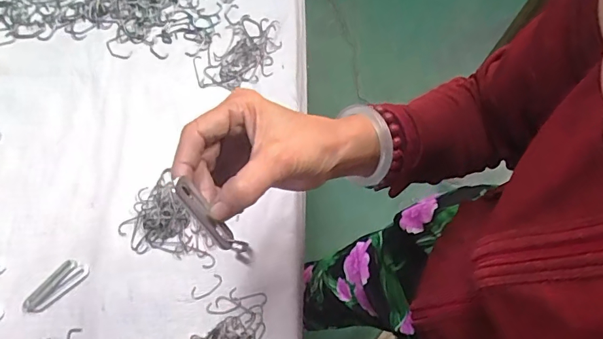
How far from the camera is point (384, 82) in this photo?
173.1 centimetres

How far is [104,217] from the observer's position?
476mm

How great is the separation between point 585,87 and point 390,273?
0.401 metres

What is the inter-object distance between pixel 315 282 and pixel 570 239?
1.844 ft

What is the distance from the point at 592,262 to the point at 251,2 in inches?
19.52

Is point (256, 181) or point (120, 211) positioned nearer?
point (256, 181)

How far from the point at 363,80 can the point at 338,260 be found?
1.048 metres

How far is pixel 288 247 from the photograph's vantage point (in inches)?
18.59

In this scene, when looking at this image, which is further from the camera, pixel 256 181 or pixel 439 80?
pixel 439 80

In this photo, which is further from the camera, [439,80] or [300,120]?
[439,80]

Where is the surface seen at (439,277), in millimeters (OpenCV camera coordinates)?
(136, 107, 449)

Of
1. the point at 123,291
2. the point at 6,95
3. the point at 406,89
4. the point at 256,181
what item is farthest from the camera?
the point at 406,89

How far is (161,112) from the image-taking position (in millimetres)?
526

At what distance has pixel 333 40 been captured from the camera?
1.717m

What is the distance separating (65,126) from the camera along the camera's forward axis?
51.7cm

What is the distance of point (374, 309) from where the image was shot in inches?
26.11

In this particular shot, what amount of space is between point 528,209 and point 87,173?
43.2 centimetres

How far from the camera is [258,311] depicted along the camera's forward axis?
1.462 feet

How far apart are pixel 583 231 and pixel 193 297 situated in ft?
1.119

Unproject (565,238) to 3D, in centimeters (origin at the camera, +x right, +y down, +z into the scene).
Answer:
(14.9, 3.9, 25.7)

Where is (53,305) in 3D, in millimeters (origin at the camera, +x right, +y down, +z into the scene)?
(-240, 131, 440)

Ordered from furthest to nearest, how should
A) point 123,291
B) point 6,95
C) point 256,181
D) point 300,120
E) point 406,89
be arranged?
point 406,89
point 6,95
point 123,291
point 300,120
point 256,181

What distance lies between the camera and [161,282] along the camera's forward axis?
45.4 cm
